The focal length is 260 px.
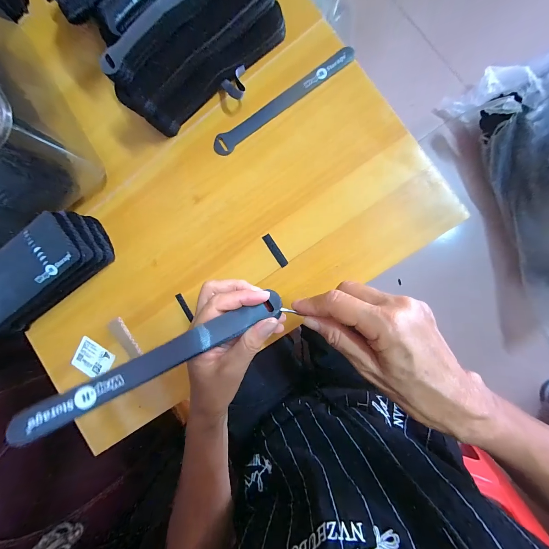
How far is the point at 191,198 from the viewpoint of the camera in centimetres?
35.0

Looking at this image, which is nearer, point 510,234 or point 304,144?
point 304,144

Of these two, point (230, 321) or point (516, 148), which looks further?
point (516, 148)

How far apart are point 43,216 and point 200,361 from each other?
0.925ft

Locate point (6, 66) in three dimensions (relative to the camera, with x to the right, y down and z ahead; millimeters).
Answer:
(-397, -309, 379)

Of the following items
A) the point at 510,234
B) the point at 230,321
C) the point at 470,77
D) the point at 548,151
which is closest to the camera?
the point at 230,321

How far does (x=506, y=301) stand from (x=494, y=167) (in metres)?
0.374

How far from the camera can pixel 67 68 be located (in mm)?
380

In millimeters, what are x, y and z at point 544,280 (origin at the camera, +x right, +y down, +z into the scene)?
(676, 16, 640)

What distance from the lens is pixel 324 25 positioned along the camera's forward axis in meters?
0.314

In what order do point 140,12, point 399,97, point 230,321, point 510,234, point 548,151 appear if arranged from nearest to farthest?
point 230,321, point 140,12, point 548,151, point 510,234, point 399,97

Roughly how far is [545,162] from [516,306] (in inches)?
14.78

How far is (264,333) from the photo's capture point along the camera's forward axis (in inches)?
8.65

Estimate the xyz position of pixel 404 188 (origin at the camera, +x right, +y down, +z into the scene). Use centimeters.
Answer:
(15.5, -10.2, 30.3)

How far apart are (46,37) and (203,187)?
33.4 cm

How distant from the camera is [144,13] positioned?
0.886ft

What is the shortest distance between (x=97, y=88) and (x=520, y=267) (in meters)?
0.988

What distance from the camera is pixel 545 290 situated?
2.120 ft

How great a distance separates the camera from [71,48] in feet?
1.247

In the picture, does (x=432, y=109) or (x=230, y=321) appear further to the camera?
(x=432, y=109)

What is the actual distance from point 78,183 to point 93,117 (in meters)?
0.102

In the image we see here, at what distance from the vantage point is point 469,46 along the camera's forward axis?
101.2cm

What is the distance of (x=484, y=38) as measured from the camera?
3.201ft
